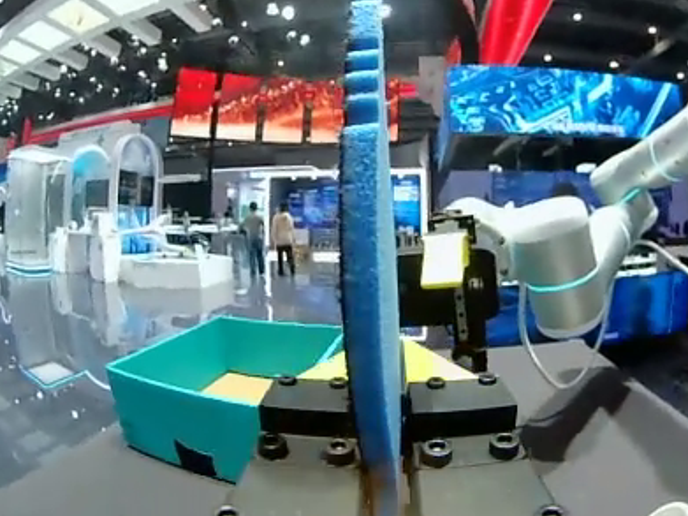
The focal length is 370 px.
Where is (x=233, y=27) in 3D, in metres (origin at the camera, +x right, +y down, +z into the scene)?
(-2.084, -3.823, 5.337)

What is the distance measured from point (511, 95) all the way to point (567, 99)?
42.9 centimetres

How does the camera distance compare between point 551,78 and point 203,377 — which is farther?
point 551,78

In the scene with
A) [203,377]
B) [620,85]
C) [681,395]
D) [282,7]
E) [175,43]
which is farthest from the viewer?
[175,43]

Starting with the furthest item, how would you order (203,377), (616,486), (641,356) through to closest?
(641,356)
(203,377)
(616,486)

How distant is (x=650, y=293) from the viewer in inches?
81.30

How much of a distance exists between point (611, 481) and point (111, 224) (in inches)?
225.96

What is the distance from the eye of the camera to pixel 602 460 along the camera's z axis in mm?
382

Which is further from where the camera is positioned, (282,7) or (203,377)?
(282,7)

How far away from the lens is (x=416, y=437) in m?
0.075

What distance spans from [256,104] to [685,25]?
7.671 m

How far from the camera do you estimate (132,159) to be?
5360 millimetres

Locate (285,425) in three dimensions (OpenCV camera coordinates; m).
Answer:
(-0.014, 0.038, 0.079)

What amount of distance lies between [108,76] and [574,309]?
28.582 ft

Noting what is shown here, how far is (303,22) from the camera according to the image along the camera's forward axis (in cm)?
529.6

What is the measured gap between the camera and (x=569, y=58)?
490.8cm

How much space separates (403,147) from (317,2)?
2.790 meters

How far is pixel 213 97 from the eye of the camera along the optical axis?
6.189 m

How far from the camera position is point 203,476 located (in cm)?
44.0

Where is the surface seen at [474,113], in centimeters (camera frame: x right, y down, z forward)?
(84.3, -94.5, 221.0)

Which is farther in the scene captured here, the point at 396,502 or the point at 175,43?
the point at 175,43

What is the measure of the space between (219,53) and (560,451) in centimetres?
740.4

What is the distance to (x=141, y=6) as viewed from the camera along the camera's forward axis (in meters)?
4.173
